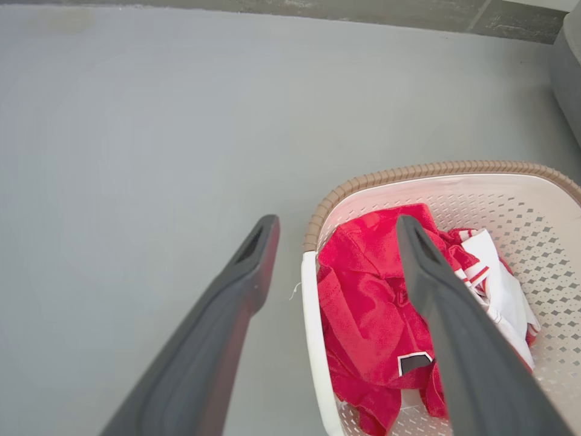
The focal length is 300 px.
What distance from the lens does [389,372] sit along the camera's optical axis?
227 mm

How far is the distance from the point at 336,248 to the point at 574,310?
23.1 cm

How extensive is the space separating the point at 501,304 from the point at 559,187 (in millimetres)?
118

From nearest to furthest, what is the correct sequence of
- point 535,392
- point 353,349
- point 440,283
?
1. point 535,392
2. point 440,283
3. point 353,349

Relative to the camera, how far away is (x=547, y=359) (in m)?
0.250

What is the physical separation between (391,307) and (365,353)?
0.138ft

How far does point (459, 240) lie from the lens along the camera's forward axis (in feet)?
0.868

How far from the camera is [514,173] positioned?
238mm

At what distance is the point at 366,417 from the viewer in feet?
0.736

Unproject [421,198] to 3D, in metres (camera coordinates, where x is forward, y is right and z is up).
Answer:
(0.254, 0.118, 0.017)

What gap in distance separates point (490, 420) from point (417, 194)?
0.720 feet

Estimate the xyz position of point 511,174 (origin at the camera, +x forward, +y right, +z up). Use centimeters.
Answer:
(23.9, 19.7, 3.9)

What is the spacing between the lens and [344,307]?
220 mm

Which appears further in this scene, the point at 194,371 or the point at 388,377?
the point at 388,377

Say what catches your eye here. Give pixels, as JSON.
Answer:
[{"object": "basket", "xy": [455, 168]}]

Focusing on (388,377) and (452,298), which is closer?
(452,298)

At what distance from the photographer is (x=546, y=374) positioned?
0.805 ft

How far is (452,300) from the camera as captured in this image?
0.069 m
